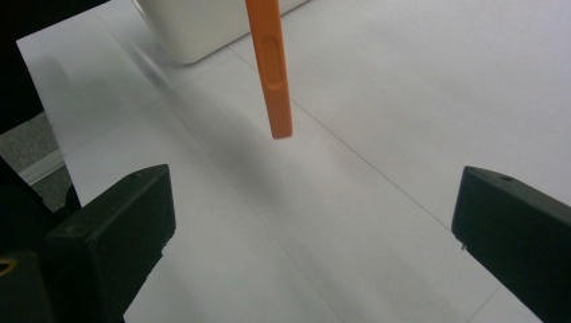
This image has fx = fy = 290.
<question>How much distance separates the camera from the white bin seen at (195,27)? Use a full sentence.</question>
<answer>The white bin seen at (195,27) is at a depth of 28.9 cm.</answer>
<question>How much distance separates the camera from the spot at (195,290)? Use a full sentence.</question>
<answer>The spot at (195,290) is at a depth of 19.5 cm.</answer>
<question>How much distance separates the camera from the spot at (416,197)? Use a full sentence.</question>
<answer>The spot at (416,197) is at a depth of 20.9 cm.</answer>
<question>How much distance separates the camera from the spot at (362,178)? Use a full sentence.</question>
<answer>The spot at (362,178) is at a depth of 22.3 cm.</answer>
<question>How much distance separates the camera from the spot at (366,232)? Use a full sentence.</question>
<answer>The spot at (366,232) is at a depth of 20.1 cm.</answer>
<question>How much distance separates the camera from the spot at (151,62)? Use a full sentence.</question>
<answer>The spot at (151,62) is at a depth of 33.5 cm.</answer>
